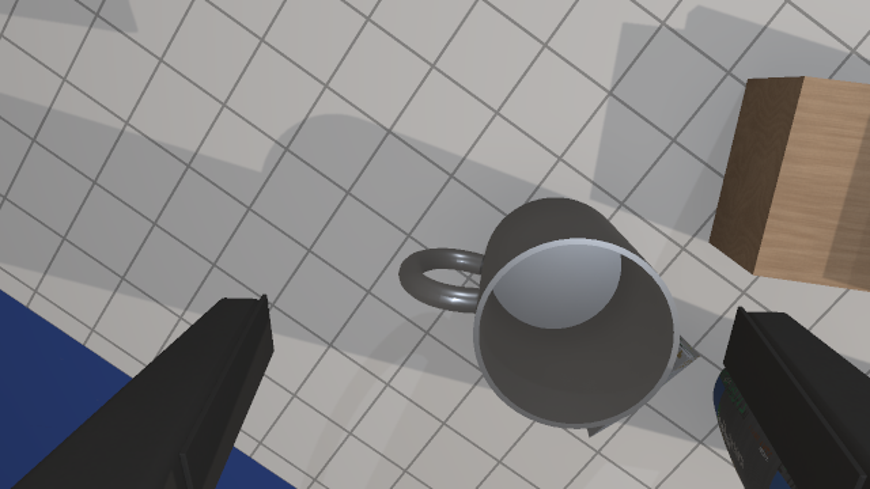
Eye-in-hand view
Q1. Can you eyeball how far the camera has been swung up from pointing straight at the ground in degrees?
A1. 15

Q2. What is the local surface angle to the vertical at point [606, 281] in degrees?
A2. 90

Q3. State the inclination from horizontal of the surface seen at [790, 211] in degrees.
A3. 0

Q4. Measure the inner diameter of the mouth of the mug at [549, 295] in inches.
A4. 2.7

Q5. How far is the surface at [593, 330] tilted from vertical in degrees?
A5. 1

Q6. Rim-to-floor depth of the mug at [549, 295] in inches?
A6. 3.6

